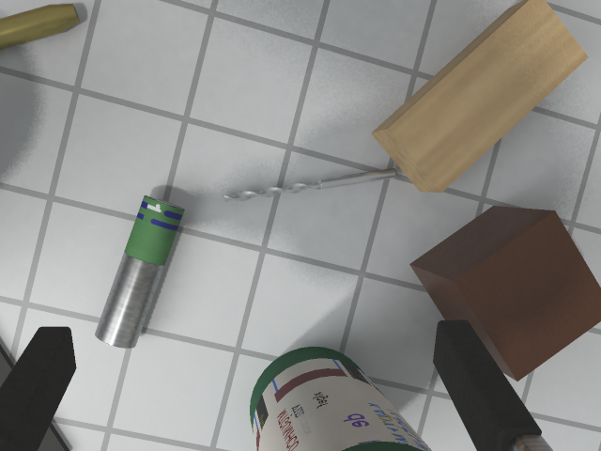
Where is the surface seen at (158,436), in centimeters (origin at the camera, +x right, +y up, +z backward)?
(-5.1, -7.6, -20.8)

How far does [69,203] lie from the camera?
0.197 m

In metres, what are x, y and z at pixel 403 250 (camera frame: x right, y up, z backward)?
(0.038, -0.009, -0.219)

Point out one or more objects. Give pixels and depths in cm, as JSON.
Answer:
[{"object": "battery", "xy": [139, 272], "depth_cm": 18.9}, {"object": "block", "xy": [480, 95], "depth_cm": 19.9}, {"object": "cube", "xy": [515, 286], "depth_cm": 18.5}, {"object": "plug", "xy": [0, 34], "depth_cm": 18.1}]

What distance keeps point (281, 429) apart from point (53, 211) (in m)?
0.105

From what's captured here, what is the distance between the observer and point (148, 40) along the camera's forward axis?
19.8cm

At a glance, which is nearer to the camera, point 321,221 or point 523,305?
point 523,305

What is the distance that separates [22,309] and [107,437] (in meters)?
0.054

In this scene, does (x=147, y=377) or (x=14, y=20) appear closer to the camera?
(x=14, y=20)

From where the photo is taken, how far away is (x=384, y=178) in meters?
0.212

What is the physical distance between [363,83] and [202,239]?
0.263 feet

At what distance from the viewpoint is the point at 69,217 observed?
197 mm

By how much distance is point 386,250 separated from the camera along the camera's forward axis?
0.217m

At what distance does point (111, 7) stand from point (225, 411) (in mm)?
146

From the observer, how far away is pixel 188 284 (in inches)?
8.10

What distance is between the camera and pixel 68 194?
0.197 meters

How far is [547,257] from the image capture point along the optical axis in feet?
0.610
